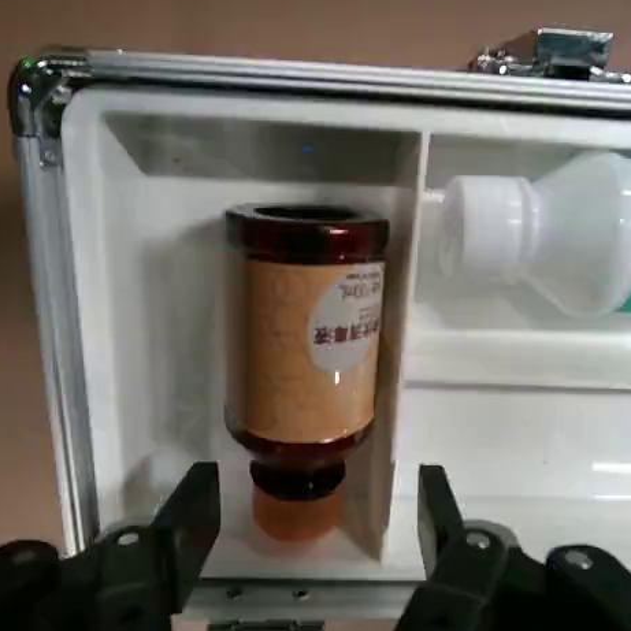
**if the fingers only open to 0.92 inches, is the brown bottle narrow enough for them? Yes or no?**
no

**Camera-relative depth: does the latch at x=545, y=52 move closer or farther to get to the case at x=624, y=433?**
farther

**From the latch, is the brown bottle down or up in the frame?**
down

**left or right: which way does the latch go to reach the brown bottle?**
left

